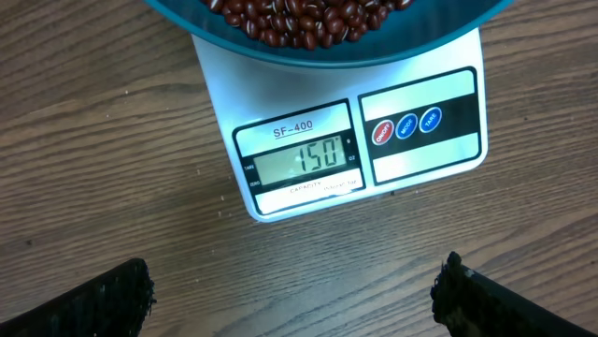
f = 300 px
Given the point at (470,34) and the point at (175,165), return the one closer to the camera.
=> The point at (470,34)
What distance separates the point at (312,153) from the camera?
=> Roughly 0.179 meters
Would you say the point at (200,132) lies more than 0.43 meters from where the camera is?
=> No
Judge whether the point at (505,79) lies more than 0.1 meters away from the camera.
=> Yes
